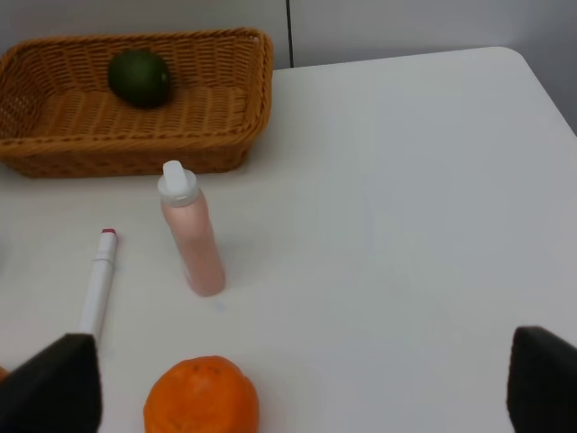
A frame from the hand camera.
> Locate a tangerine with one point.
(203,397)
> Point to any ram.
Not found
